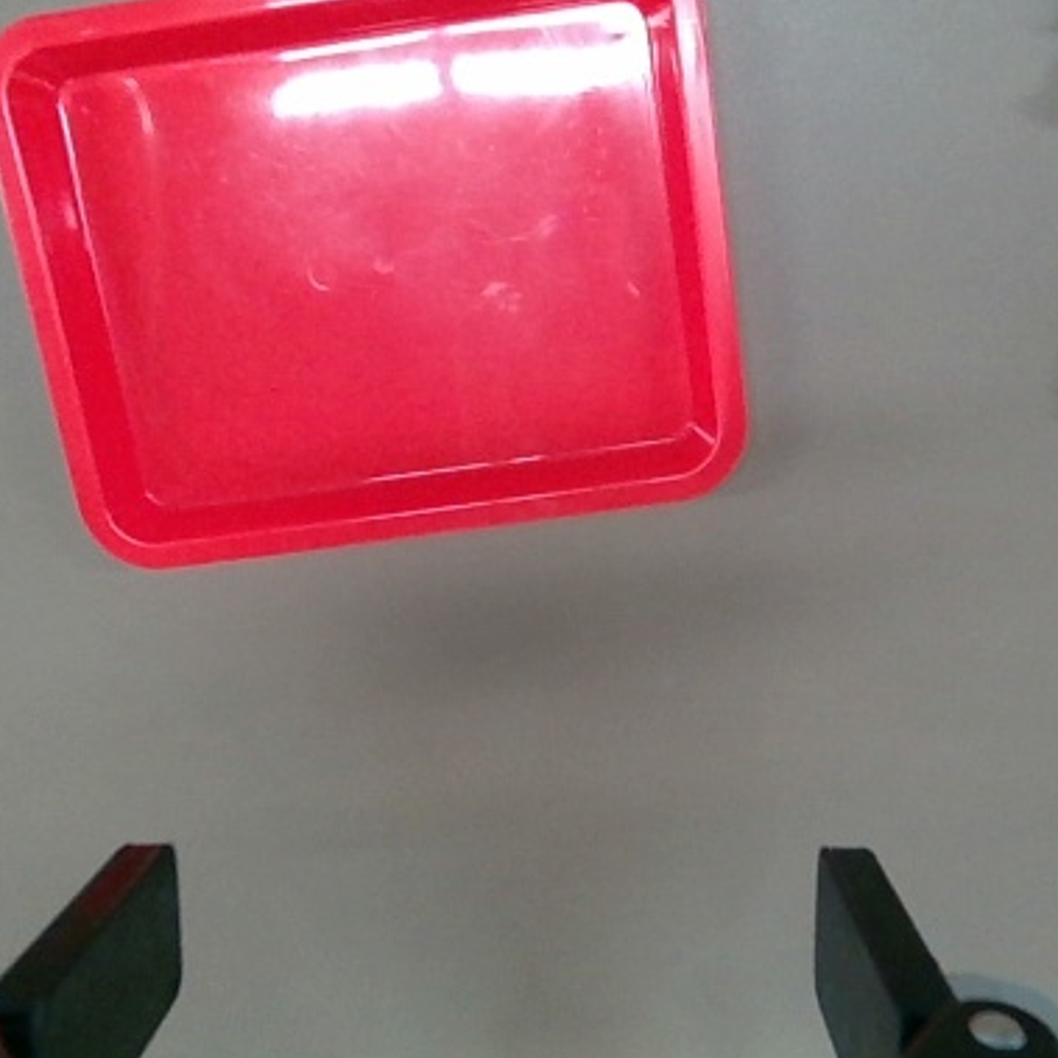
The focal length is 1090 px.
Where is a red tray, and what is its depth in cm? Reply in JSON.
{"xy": [372, 247], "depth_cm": 52.6}
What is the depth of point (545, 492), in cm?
52.2
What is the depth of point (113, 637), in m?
0.573
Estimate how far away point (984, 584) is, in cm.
56.9
